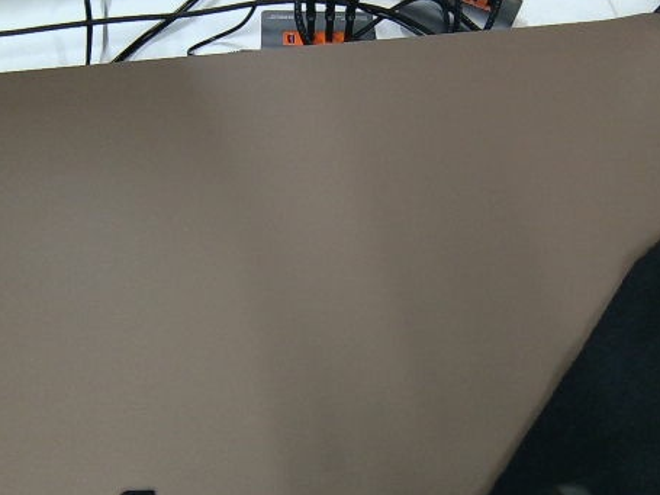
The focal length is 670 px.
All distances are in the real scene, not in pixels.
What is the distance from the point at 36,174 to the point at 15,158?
0.068 ft

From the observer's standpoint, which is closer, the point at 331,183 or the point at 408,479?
the point at 408,479

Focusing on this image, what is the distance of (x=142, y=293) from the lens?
15.17 inches

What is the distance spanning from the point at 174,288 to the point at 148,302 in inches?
0.67

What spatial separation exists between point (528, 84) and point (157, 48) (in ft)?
0.978

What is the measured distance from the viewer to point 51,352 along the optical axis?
1.195 feet

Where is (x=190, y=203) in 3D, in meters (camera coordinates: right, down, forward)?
(-0.087, -0.027, 0.420)

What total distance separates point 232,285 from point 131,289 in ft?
0.192

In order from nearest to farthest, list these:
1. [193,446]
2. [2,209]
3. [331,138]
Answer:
[193,446], [2,209], [331,138]

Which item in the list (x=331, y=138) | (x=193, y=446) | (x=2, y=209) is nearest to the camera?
(x=193, y=446)

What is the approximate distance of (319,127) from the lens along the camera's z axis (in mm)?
461

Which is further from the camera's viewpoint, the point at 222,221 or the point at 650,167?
the point at 650,167

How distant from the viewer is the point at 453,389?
37.3 cm

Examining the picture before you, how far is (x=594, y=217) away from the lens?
1.468 ft

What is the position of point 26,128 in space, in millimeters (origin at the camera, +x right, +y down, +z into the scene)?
(-200, -79, 439)

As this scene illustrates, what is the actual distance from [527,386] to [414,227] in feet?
0.385

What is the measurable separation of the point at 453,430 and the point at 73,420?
20.0cm

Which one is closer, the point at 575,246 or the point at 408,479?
the point at 408,479

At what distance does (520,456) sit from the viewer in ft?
1.174

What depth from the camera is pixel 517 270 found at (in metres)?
0.419

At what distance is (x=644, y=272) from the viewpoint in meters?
0.424

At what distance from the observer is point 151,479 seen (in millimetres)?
333

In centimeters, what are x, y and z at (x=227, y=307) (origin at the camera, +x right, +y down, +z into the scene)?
(-5.9, 3.4, 38.7)
